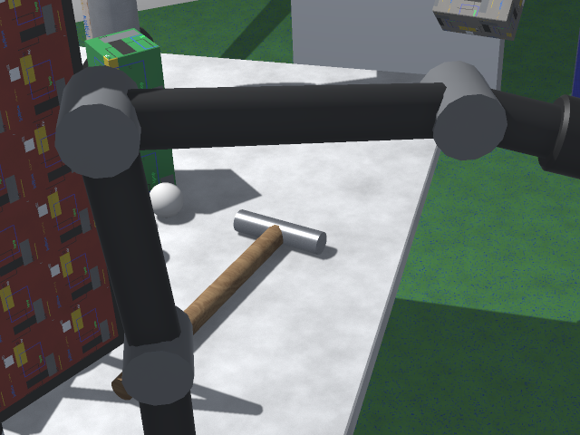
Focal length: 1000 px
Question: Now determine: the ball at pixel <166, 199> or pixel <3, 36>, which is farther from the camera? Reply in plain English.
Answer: The ball at pixel <166, 199> lies farther out.

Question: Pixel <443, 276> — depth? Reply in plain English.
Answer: Roughly 212.6 cm.

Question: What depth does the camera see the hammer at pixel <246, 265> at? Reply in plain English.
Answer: The camera is 108.7 cm from the hammer at pixel <246, 265>.

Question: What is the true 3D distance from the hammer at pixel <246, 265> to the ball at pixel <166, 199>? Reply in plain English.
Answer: Estimated: 16.1 cm.

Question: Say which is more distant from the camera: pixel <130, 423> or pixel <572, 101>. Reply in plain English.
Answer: I'd go with pixel <130, 423>.

